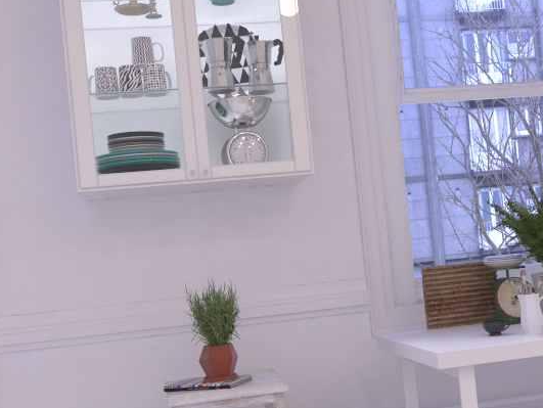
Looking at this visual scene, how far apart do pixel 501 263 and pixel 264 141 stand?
38.3 inches

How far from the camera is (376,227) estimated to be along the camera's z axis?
3.68 meters

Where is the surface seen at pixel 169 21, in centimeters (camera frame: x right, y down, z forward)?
(-35, -63, 323)

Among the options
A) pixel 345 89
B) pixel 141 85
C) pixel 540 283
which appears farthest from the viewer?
pixel 345 89

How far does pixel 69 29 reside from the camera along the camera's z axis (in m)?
3.19

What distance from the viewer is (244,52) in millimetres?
3264

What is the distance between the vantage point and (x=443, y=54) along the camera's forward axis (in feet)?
12.9

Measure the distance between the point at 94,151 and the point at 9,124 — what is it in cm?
54

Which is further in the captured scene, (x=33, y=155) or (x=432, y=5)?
(x=432, y=5)

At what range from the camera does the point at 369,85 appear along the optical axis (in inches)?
147

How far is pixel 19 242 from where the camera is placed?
3500 millimetres

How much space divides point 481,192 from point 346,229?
12.6ft

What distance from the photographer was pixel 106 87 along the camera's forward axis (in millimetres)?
3191

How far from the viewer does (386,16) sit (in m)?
3.80

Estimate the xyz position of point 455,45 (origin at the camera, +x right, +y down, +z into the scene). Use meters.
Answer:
(0.81, -0.70, 3.95)

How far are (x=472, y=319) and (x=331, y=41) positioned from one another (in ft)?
4.14

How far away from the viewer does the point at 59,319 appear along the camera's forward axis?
3493 millimetres

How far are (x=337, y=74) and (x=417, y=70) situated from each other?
42 cm

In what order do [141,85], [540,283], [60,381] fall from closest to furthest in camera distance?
[540,283]
[141,85]
[60,381]

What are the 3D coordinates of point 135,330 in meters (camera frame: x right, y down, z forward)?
(-0.52, 0.49, 3.51)

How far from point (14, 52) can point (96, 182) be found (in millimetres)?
730

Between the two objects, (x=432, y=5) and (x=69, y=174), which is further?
(x=432, y=5)

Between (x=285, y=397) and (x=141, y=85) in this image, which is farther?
(x=285, y=397)
